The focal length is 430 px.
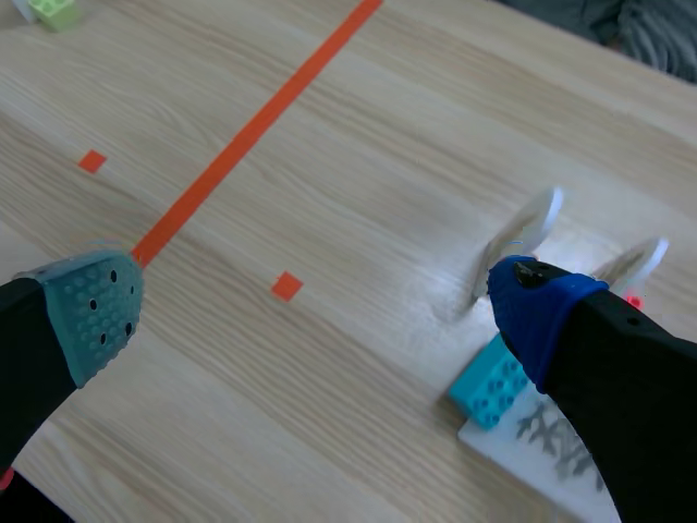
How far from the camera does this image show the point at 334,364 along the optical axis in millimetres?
321

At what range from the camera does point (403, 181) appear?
38.3 centimetres

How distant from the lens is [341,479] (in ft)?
0.956

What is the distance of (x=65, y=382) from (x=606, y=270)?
350 millimetres

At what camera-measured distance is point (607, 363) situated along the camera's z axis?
0.243ft

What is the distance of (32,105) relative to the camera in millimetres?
408

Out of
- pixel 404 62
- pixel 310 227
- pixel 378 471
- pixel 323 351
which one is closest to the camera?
pixel 378 471

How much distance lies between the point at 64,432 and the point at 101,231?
0.519ft

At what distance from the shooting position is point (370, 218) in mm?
368

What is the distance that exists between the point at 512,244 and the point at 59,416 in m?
0.343

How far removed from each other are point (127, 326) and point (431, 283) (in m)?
0.271

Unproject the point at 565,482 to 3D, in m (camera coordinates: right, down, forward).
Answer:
(0.114, 0.121, 0.228)

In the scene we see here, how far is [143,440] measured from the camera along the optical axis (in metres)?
0.298

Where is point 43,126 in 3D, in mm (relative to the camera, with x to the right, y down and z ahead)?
(-296, -126, 398)

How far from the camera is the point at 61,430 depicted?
30.0 cm

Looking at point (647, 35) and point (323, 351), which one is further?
point (647, 35)

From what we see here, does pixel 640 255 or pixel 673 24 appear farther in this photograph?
pixel 673 24

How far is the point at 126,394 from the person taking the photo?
310 mm

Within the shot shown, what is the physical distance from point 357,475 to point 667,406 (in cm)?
26.6

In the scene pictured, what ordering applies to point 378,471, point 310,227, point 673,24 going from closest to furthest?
1. point 378,471
2. point 310,227
3. point 673,24

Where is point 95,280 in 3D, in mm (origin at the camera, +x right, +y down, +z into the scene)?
(-55, 5, 90)

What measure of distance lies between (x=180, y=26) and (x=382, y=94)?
9.17 inches

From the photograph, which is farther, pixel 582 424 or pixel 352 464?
pixel 352 464
